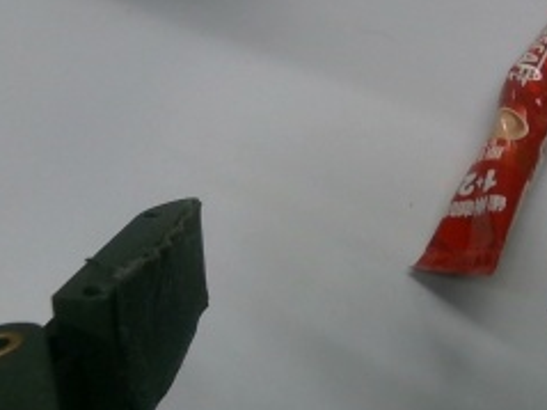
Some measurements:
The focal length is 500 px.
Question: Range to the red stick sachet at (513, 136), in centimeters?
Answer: The red stick sachet at (513, 136) sits about 13.9 centimeters away.

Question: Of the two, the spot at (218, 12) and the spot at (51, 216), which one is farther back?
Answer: The farther one is the spot at (218, 12).

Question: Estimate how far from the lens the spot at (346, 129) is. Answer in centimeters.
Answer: Estimated at 17.4 centimeters.

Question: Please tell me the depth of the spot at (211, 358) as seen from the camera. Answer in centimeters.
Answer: Approximately 13.6 centimeters.

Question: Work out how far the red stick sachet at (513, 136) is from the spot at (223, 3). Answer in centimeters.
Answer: About 14.4 centimeters.

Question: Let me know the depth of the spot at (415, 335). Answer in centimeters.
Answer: I'd estimate 13.1 centimeters.

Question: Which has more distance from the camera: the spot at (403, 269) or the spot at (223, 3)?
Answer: The spot at (223, 3) lies farther out.

